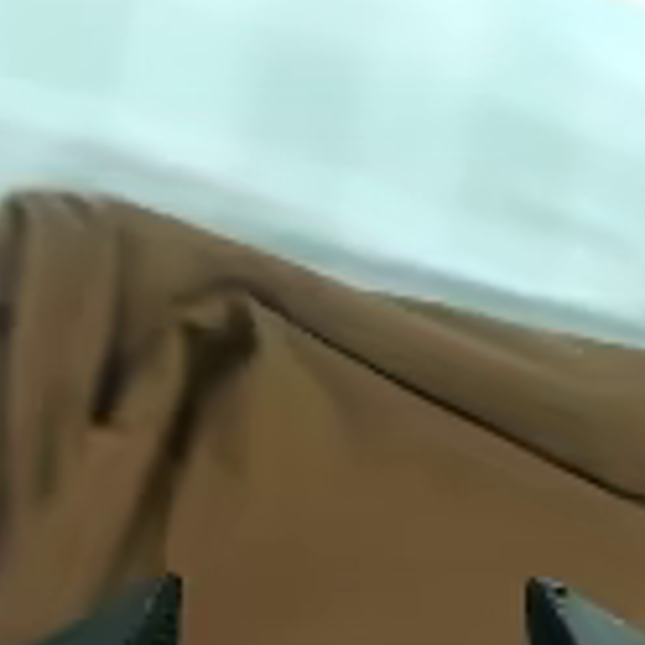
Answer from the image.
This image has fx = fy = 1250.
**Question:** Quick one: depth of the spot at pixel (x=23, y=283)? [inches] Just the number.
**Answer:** 14.0

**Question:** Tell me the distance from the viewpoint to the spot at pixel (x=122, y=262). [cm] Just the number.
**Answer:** 36.6

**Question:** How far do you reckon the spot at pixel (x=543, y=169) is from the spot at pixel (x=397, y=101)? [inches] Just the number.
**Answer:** 2.2

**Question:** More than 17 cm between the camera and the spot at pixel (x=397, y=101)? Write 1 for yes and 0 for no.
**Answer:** 1

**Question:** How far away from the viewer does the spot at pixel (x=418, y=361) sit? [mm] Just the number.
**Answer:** 392

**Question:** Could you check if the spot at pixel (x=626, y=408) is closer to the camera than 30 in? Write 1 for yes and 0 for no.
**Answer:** 1

